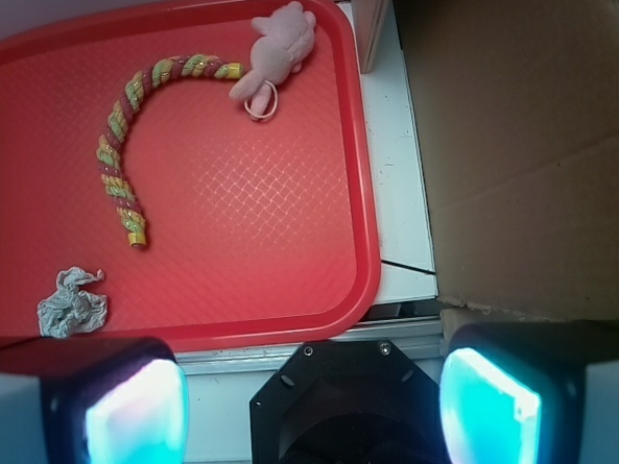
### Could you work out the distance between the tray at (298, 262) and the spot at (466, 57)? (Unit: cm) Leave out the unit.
19.2

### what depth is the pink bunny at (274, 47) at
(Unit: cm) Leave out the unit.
28.5

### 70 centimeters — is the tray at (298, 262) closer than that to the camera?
Yes

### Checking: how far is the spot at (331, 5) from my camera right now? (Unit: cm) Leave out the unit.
30.3

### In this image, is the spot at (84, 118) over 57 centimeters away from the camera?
No

